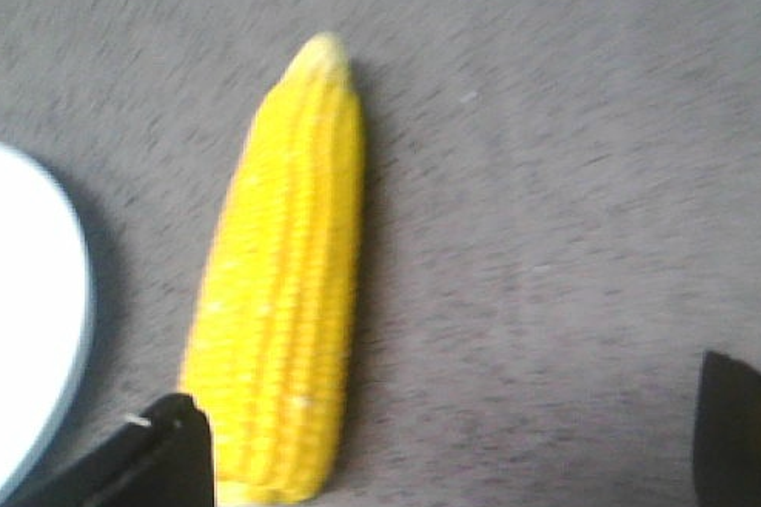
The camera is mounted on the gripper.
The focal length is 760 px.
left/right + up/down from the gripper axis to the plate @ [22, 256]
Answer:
6.7 in to the left, then 1.7 in down
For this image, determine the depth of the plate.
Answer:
about 11.9 in
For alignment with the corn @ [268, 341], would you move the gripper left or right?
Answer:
left
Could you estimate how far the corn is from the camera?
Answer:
about 9.1 in
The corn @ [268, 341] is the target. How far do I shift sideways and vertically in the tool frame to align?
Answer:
2.3 in to the left, then 1.6 in down
